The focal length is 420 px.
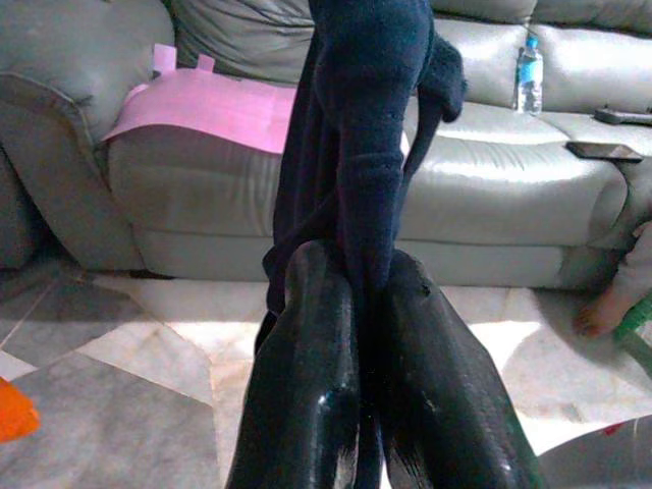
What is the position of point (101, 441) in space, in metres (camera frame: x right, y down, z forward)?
(-0.406, 0.352, 0.731)

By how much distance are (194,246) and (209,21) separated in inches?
24.02

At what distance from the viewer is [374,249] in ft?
0.25

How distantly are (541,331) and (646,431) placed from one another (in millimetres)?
884

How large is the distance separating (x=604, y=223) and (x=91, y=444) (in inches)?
46.81

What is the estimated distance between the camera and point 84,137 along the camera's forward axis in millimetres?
713

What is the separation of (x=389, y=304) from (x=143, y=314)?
38.02 inches

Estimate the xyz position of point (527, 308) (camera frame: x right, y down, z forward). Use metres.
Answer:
(0.582, 0.183, 1.186)

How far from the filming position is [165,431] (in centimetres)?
76.0

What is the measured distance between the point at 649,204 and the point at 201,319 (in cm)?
108.0

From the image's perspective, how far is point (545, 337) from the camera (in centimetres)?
112.1

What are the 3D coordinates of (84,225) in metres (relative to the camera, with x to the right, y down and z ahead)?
(-0.509, -0.042, 0.853)

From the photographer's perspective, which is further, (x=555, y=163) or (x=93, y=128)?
(x=555, y=163)

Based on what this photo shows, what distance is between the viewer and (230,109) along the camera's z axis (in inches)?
33.20

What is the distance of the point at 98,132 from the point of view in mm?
714

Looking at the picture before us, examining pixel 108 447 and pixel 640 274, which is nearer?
pixel 108 447

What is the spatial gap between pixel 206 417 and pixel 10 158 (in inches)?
24.00

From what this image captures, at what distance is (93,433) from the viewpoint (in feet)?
2.42

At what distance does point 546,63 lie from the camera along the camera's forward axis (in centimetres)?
126.6

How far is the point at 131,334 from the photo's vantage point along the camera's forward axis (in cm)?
88.6

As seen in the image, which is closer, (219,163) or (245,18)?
(219,163)
